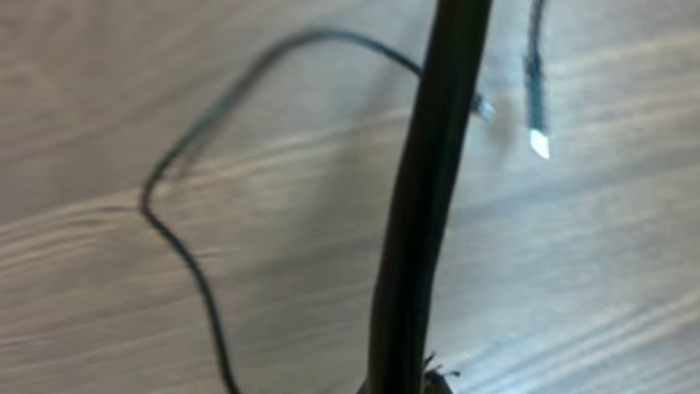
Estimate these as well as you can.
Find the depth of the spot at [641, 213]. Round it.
Approximately 36 cm.
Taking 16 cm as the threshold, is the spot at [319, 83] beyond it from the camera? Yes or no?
Yes
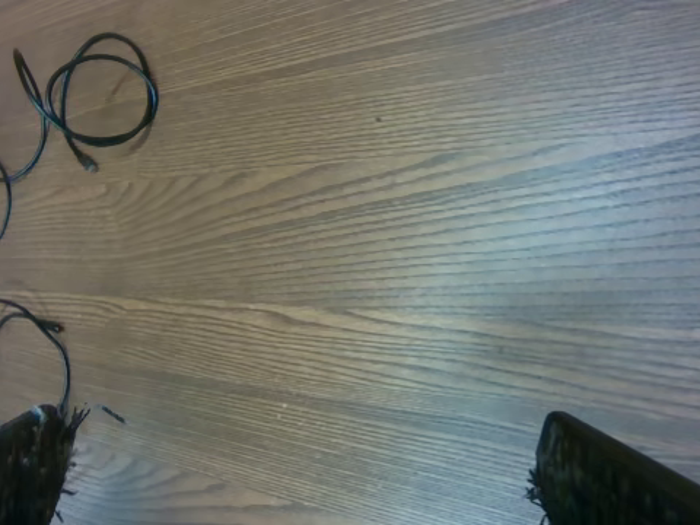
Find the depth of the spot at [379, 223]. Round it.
Approximately 38 cm.
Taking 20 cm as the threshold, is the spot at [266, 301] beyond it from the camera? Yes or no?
Yes
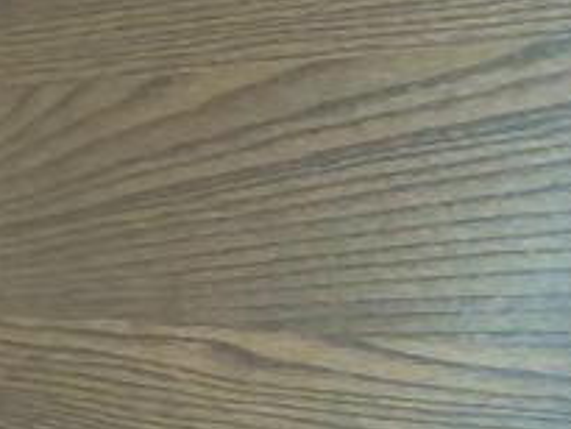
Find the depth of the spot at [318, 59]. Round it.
Approximately 40 cm.
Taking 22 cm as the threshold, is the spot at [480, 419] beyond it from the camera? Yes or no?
Yes
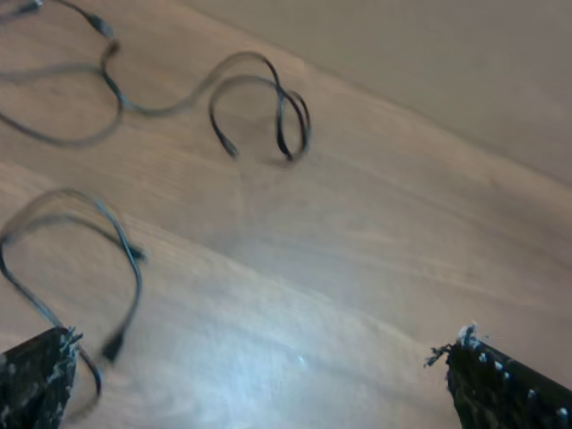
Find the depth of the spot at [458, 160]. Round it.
Approximately 66 cm.
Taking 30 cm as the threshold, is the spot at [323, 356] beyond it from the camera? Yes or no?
Yes
